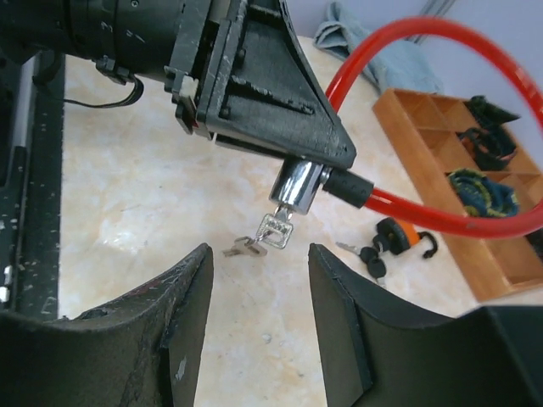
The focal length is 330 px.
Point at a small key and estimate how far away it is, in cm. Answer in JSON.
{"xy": [376, 266], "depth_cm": 38.0}
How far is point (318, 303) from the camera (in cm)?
12.1
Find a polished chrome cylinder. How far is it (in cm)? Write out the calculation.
Pixel: (294, 190)
Edges: (287, 207), (306, 160)
Size in the image = √((306 − 287)² + (207 − 160)²) = 51 px
Real size ≈ 2.7 cm
Distance = focal length × real size / size in the image = 330 × 2.7 / 51 = 17.5 cm
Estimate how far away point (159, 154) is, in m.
0.37
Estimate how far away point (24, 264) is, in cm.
26.9
